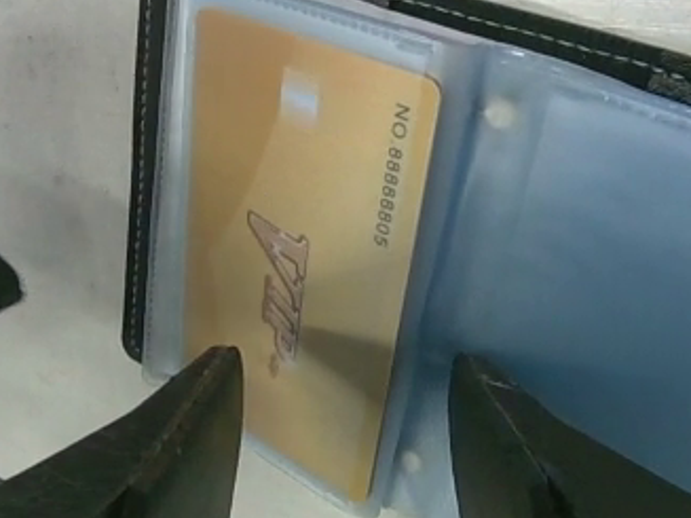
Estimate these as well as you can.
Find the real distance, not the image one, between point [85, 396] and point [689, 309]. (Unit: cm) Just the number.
16.6
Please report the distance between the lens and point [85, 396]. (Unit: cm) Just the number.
23.0
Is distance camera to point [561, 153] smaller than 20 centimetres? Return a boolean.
true
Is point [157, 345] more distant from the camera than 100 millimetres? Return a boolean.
true
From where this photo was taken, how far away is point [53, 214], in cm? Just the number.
21.2
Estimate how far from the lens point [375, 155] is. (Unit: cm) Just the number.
13.8
